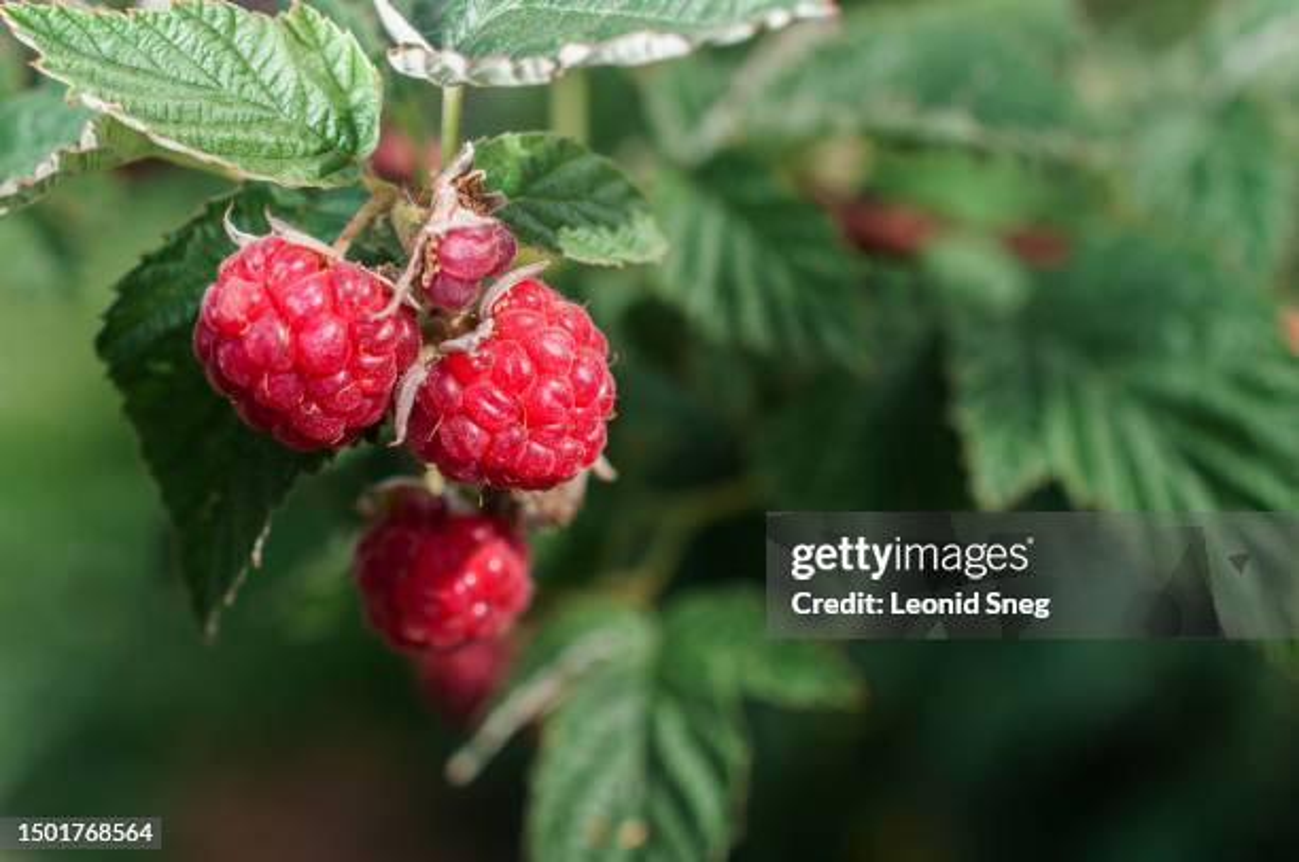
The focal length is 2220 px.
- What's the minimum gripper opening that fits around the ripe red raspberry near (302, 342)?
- 1.9 cm
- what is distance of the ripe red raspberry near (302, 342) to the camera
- 19.8 cm
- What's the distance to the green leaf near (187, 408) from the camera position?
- 22.2 cm
